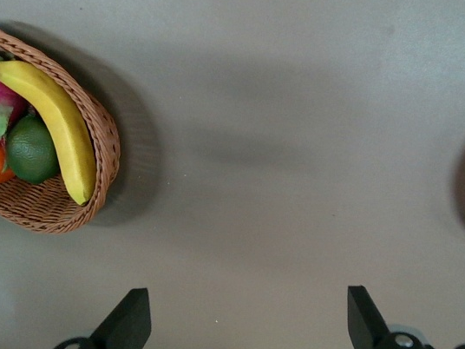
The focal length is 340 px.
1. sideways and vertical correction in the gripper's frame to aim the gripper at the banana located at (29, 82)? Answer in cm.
Move 27.1 cm left and 13.7 cm up.
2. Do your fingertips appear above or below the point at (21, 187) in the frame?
The fingertips appear below the point at (21, 187) in the frame.
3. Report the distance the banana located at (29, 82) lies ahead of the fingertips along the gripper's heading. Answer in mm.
Roughly 246 mm.
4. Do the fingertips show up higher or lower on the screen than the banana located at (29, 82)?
In the shot, the fingertips appear lower than the banana located at (29, 82).
